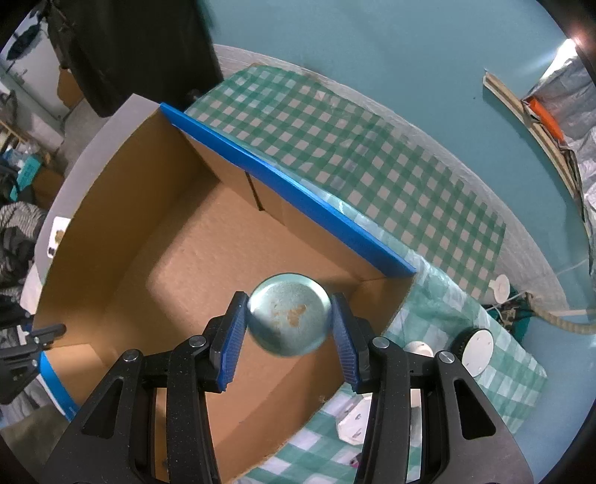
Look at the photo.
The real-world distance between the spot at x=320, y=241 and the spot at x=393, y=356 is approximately 12 cm.
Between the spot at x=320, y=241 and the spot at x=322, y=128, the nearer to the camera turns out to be the spot at x=320, y=241.
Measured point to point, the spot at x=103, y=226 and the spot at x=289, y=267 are 19 cm apart.
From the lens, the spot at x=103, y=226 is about 16 cm away.
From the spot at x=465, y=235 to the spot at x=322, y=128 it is 56 cm.
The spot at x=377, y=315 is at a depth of 12 cm.
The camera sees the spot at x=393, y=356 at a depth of 7 cm.
